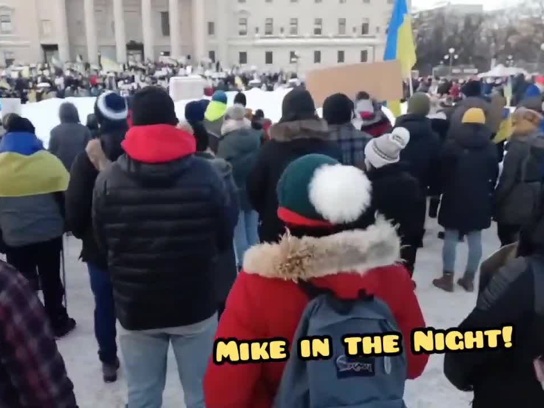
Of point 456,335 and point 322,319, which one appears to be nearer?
point 322,319

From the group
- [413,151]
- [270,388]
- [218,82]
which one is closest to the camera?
[270,388]

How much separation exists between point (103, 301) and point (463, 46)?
63.1 metres

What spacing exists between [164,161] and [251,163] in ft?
9.38

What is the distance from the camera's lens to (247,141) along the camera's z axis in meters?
5.28

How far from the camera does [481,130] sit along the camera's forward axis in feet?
16.5

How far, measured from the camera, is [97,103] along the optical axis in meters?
3.54

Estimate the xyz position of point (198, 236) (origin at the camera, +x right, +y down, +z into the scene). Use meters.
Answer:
(-0.32, 0.14, 2.50)

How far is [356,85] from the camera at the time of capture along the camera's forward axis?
20.8ft

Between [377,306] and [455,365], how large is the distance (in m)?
0.62

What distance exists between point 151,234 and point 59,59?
182 ft

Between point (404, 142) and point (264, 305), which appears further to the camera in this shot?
point (404, 142)

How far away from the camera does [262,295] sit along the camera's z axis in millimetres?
1628

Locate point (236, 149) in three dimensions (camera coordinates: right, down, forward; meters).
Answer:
(-0.33, -0.49, 5.27)

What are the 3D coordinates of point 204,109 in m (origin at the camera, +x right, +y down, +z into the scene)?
(-0.60, -0.83, 5.10)

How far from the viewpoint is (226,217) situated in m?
2.65

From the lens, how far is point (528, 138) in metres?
5.00

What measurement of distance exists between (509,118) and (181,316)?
6.10 m

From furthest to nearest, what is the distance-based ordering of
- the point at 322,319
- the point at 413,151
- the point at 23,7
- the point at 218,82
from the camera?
the point at 23,7
the point at 218,82
the point at 413,151
the point at 322,319

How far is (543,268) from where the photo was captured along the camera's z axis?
1778 mm

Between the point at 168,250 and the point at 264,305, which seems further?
the point at 168,250

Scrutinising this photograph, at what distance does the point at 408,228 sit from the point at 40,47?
59.7 m

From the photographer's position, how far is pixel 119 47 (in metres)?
55.2
